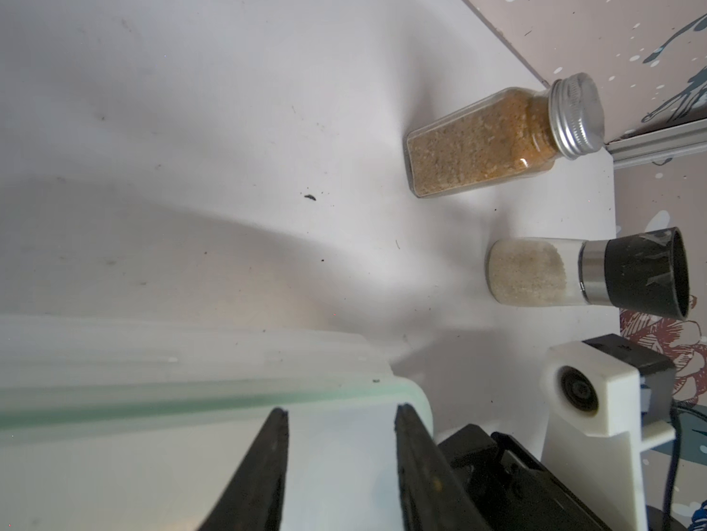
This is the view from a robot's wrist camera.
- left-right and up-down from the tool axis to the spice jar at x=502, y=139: right: 10.1 centimetres / up: 5.1 centimetres
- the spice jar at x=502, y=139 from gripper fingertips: 17.8 centimetres
